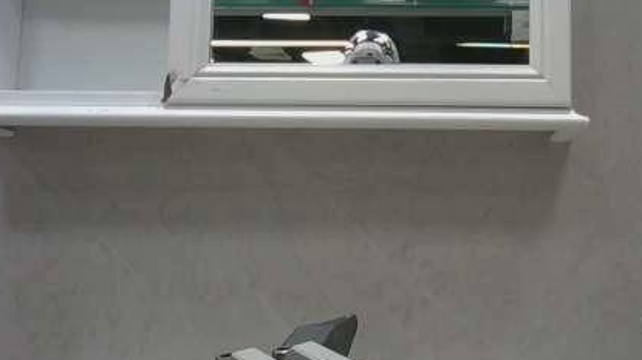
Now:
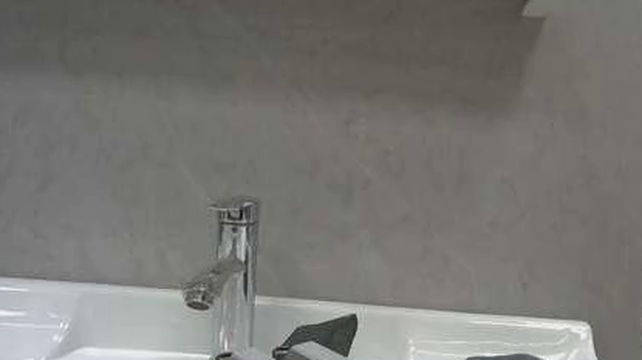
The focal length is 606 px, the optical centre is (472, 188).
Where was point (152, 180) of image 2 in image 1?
[238, 314]
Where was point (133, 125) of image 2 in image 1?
[221, 268]
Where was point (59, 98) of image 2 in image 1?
[160, 249]
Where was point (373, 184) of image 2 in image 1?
[430, 303]
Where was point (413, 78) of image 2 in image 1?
[458, 205]
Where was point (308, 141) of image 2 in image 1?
[370, 269]
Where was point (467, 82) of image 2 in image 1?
[506, 205]
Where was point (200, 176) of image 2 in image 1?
[279, 308]
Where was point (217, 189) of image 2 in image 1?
[294, 318]
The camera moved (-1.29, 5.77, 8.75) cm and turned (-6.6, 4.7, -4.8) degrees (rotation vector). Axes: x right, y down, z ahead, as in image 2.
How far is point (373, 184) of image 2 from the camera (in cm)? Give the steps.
Match in image 1: (430, 303)
Lens distortion: small
Without the rotation = (430, 303) rotated by (6.6, -4.7, 4.8) degrees = (374, 227)
Parallax in y = 227 - 184 = 43 px
Pixels from centre = 227 - 188 = 39 px
Depth = (focal length * move down - pixels from centre * move ahead) / parallax = (606 * 5.77 - 39 * 8.75) / 43 = (3496.62 - 341.25) / 43 = 3155.37 / 43 = 73.4 cm
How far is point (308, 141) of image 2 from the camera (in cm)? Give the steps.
Match in image 1: (370, 269)
Lens distortion: small
Without the rotation = (370, 269) rotated by (6.6, -4.7, 4.8) degrees = (315, 189)
Parallax in y = 189 - 141 = 48 px
Pixels from centre = 189 - 188 = 1 px
Depth = (focal length * move down - pixels from centre * move ahead) / parallax = (606 * 5.77 - 1 * 8.75) / 48 = (3496.62 - 8.75) / 48 = 3487.87 / 48 = 72.7 cm
